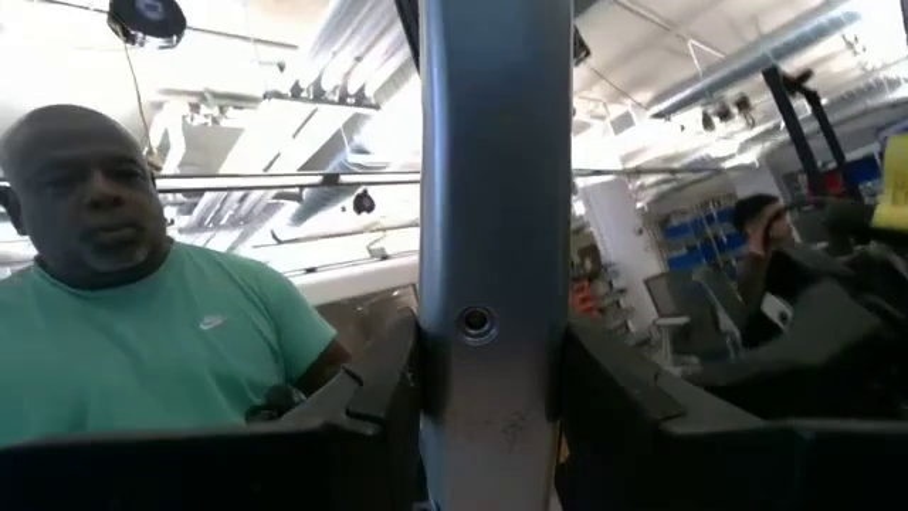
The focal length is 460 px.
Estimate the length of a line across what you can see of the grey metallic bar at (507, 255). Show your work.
True size ≈ 3.0 cm
Edge pixels: (420, 255), (568, 255)
Apparent size = 568 - 420 = 148 px
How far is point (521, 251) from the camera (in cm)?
9.1
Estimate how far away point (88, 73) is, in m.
2.558
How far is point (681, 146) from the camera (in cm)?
543.9
